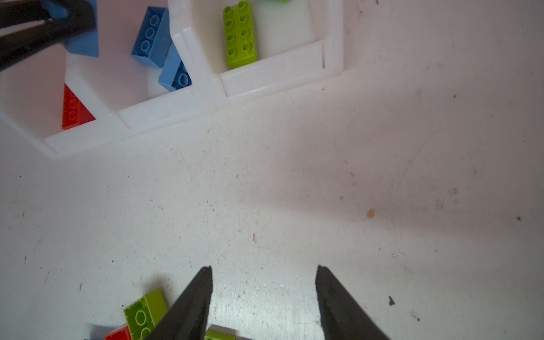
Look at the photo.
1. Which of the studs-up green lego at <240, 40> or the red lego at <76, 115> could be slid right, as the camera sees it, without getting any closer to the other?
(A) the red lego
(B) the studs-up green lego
(B) the studs-up green lego
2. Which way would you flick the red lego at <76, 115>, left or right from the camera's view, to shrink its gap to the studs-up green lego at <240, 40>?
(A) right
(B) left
(A) right
